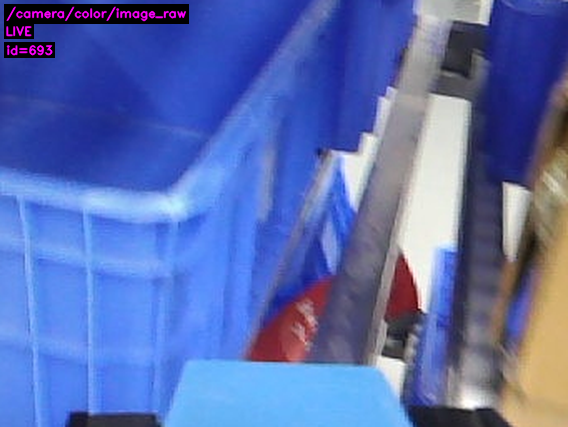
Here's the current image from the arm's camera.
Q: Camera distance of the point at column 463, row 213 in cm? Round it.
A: Around 70 cm.
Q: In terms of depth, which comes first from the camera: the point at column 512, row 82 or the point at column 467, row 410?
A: The point at column 467, row 410.
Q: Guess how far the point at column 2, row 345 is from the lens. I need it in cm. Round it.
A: Around 39 cm.
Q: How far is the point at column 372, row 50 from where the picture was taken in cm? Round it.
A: Around 72 cm.
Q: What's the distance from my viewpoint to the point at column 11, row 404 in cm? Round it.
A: Around 41 cm.
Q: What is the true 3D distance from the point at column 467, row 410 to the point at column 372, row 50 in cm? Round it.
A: Around 63 cm.
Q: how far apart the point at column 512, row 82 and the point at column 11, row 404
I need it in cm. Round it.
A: Around 50 cm.
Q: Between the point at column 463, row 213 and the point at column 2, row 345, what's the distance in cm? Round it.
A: Around 43 cm.
